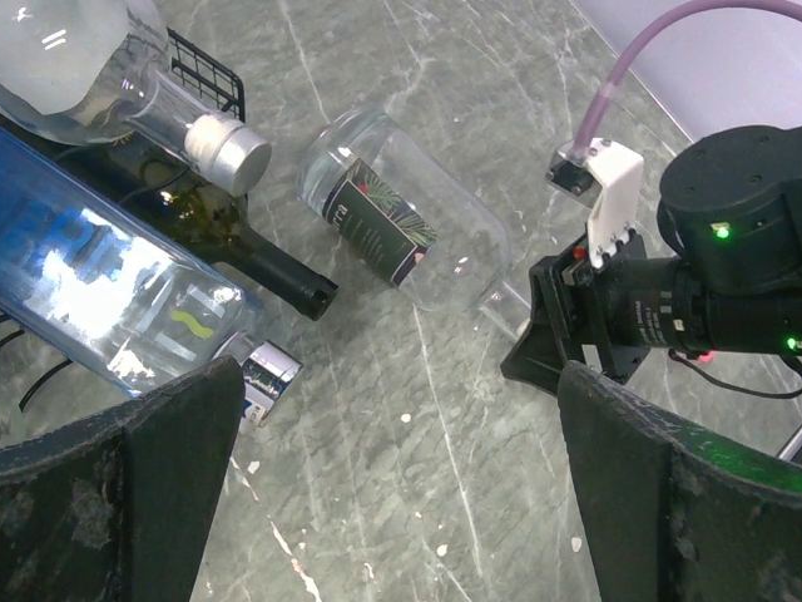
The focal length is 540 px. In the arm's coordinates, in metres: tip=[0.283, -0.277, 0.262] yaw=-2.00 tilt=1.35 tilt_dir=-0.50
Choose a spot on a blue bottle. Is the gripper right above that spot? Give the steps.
Blue bottle: at (139, 312)
Spot straight below the gripper: (298, 485)
Offset right in the image ≈ -0.085 m
Offset up in the image ≈ 0.040 m
Image right, in the arm's axes = (cos(yaw), sin(yaw)) = (cos(-2.00), sin(-2.00)) = (-0.416, -0.909)
Image up, in the arm's axes = (-sin(yaw), cos(yaw)) = (0.909, -0.416)
Move = offset right × image right + offset up × image up = -0.085 × (-0.416, -0.909) + 0.040 × (0.909, -0.416) = (0.072, 0.061) m
Target = tip + move = (0.283, -0.277) + (0.072, 0.061) = (0.355, -0.216) m
Distance to move = √(0.072² + 0.061²) = 0.094 m
Lined up (within 0.02 m)? 0.094 ≥ 0.02, so no
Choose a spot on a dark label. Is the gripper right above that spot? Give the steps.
Dark label: at (384, 228)
Spot straight below the gripper: (298, 485)
Offset right in the image ≈ 0.032 m
Offset up in the image ≈ 0.161 m
Image right, in the arm's axes = (cos(yaw), sin(yaw)) = (cos(-2.00), sin(-2.00)) = (-0.416, -0.909)
Image up, in the arm's axes = (-sin(yaw), cos(yaw)) = (0.909, -0.416)
Move = offset right × image right + offset up × image up = 0.032 × (-0.416, -0.909) + 0.161 × (0.909, -0.416) = (0.133, -0.096) m
Target = tip + move = (0.283, -0.277) + (0.133, -0.096) = (0.416, -0.373) m
Distance to move = √(0.133² + (-0.096)²) = 0.164 m
Lined up (within 0.02 m)? 0.164 ≥ 0.02, so no
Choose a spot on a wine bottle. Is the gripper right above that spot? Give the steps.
Wine bottle: at (128, 169)
Spot straight below the gripper: (298, 485)
Offset right in the image ≈ -0.133 m
Offset up in the image ≈ 0.172 m
Image right, in the arm's axes = (cos(yaw), sin(yaw)) = (cos(-2.00), sin(-2.00)) = (-0.416, -0.909)
Image up, in the arm's axes = (-sin(yaw), cos(yaw)) = (0.909, -0.416)
Move = offset right × image right + offset up × image up = -0.133 × (-0.416, -0.909) + 0.172 × (0.909, -0.416) = (0.212, 0.049) m
Target = tip + move = (0.283, -0.277) + (0.212, 0.049) = (0.495, -0.228) m
Distance to move = √(0.212² + 0.049²) = 0.218 m
Lined up (within 0.02 m)? 0.218 ≥ 0.02, so no
